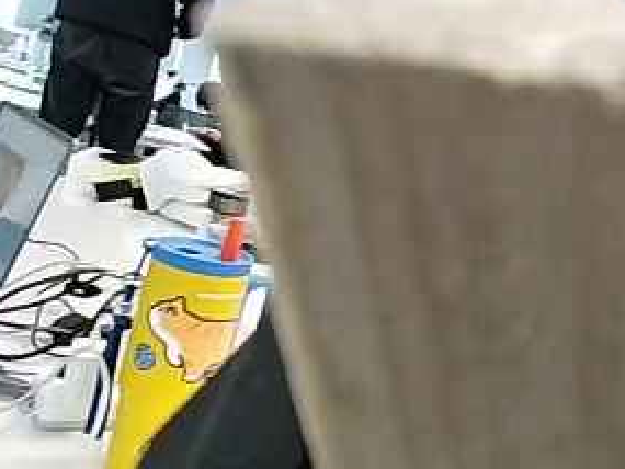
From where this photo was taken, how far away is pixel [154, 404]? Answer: I'd estimate 62.8 cm.
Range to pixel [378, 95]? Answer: Depth: 4.6 cm.
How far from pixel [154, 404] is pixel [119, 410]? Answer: Estimated: 3.7 cm.
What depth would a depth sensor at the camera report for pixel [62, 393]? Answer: Close to 72.1 cm.
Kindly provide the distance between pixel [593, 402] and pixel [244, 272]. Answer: 58.3 cm or so.
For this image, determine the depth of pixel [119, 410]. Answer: Its depth is about 64.5 cm.
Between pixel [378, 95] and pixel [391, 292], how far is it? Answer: I'd say 1.5 cm.
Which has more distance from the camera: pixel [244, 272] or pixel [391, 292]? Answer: Pixel [244, 272] is farther.
